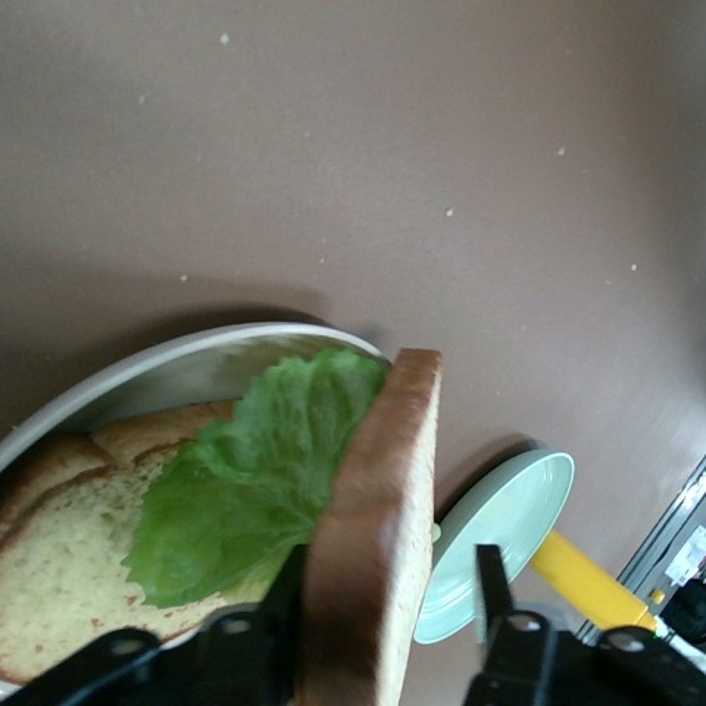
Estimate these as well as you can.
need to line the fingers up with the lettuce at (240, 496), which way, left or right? Left
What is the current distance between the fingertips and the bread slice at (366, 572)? 48 mm
